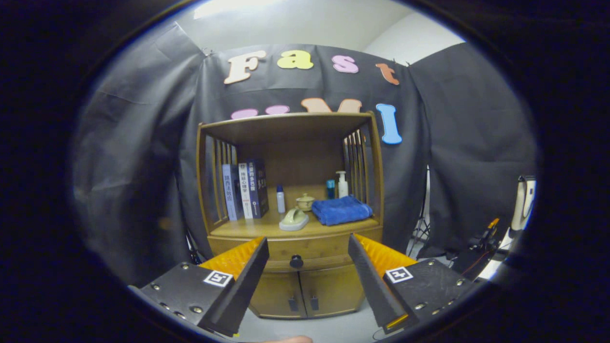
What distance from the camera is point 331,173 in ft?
2.550

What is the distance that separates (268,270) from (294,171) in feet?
1.705

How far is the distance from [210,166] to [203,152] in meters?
0.323

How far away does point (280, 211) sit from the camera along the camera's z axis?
0.652 meters

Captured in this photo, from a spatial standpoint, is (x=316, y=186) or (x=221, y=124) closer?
(x=221, y=124)

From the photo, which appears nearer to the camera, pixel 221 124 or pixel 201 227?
pixel 221 124

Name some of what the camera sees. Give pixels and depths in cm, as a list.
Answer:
- pale green dish [294,220]: 45.1 cm
- blue folded towel [342,210]: 46.6 cm
- small lidded pot [305,201]: 63.9 cm
- countertop [256,229]: 45.9 cm

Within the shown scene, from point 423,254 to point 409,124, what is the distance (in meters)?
1.242

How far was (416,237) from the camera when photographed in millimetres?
942

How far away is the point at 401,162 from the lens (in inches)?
33.10

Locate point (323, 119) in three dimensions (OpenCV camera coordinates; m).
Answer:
(0.057, -0.186, 0.469)

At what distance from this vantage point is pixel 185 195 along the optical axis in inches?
24.83

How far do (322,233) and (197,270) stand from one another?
1.272ft

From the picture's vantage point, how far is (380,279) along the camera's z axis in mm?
61

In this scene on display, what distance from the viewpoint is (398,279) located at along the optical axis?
0.174 ft

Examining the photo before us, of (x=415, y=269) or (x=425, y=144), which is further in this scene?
(x=425, y=144)

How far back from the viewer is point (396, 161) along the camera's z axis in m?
0.848

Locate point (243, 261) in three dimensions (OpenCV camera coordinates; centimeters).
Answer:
(-4.5, 7.4, 9.1)
